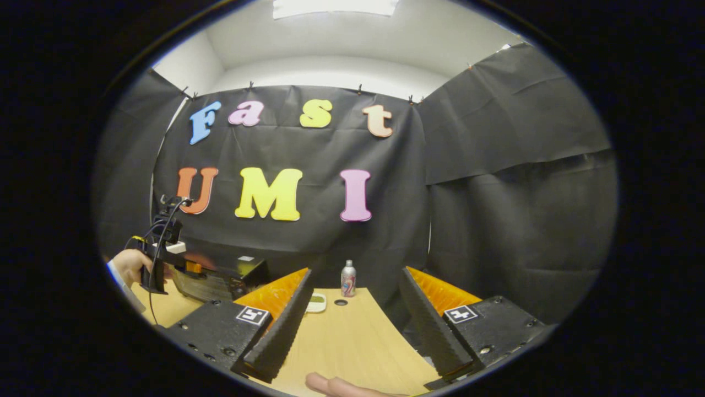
> Checking: how far is the small dish @ x=316, y=301 from my camera right now, in centimeters? Don't use digits.
Sixty centimetres
> Checking: how far is the point at x=362, y=188 from my camera right now, in centimeters? Don't use digits.
Ninety-six centimetres
> Checking: how far is the point at x=378, y=77 from my camera right now, in centimeters? Don't use digits.
One hundred forty-five centimetres
> Checking: how far is the point at x=336, y=324 from my camera right now, in centimeters? Don't use digits.
Forty-four centimetres
> Checking: how far is the point at x=383, y=242 from my camera right now, in centimeters? Don't use digits.
Ninety-six centimetres
> Checking: how far is the point at x=451, y=137 from my camera right now, in centimeters? Don't use digits.
Eighty-one centimetres
> what is distance of the point at x=394, y=237 to the camera
In centimeters, please. Don't use digits.
Ninety-seven centimetres
